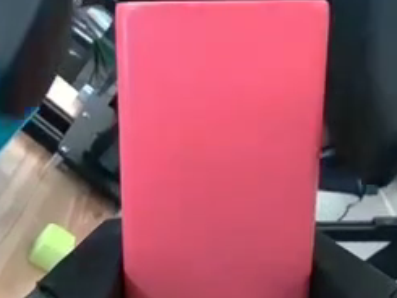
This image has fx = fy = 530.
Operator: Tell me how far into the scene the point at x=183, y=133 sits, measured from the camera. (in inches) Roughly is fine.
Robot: 3 inches
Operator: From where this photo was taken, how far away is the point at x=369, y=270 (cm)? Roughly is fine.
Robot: 8 centimeters
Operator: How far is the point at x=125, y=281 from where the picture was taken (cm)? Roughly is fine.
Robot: 8 centimeters
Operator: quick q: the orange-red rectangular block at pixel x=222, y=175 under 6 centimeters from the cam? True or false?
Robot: false
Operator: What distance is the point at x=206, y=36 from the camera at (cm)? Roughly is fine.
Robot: 8 centimeters
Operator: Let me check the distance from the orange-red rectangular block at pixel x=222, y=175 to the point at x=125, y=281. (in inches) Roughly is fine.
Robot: 1 inch
